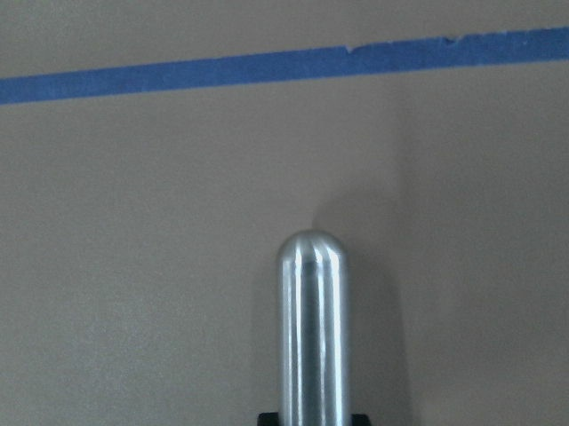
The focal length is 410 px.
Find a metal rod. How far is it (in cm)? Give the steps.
Pixel: (311, 337)
Endpoints: (281, 328), (348, 328)
Span in pixels = 348 - 281 = 67 px
Actual span ≈ 2.3 cm
Depth = focal length · actual span / span in pixels = 410 · 2.3 / 67 = 14.1 cm
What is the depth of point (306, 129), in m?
0.145
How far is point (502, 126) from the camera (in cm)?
13.4
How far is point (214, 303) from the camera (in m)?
0.164
